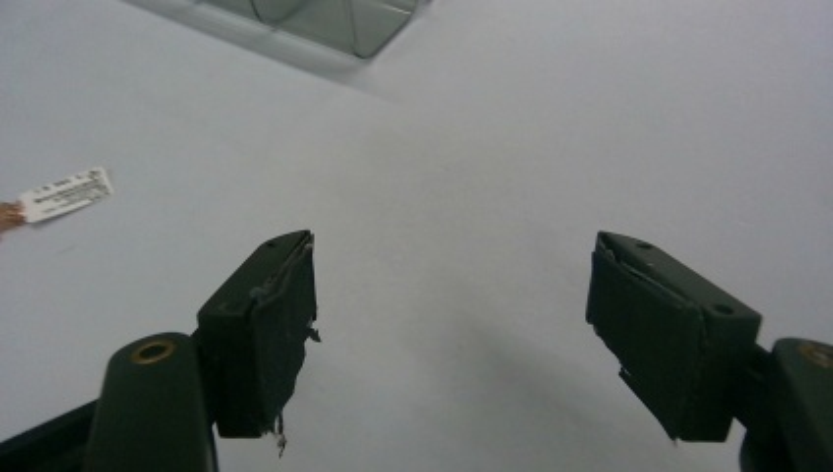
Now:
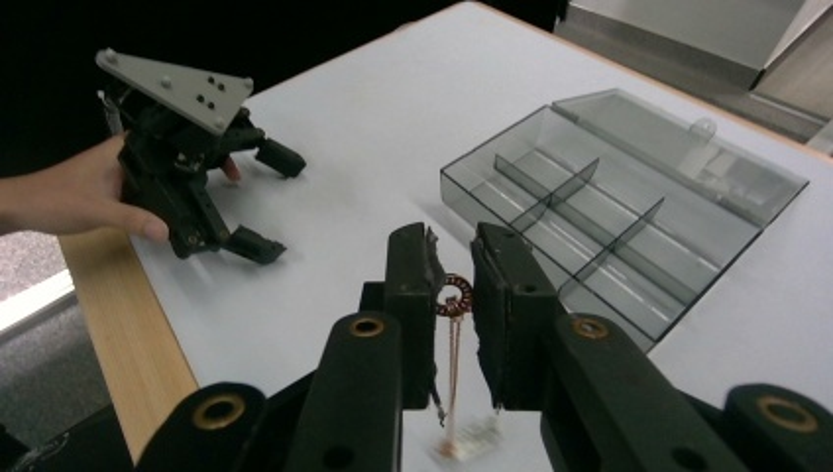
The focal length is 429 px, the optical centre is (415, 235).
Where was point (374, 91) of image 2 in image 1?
out of view
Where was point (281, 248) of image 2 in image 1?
moved
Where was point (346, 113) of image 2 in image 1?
out of view
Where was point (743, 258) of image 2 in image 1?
out of view
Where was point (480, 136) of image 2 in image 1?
out of view
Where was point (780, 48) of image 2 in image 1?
out of view
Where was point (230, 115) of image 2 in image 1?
moved
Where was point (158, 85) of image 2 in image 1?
out of view
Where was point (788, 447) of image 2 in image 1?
on the gripper
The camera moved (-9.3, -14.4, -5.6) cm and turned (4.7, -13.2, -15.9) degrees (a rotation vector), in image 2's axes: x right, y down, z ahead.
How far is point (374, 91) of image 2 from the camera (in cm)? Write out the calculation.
Match in image 1: out of view, so can't triangulate
Depth by eye ≈ 47.0 cm
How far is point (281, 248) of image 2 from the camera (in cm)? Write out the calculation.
Match in image 1: it moved, so can't triangulate
Depth by eye ≈ 32.0 cm
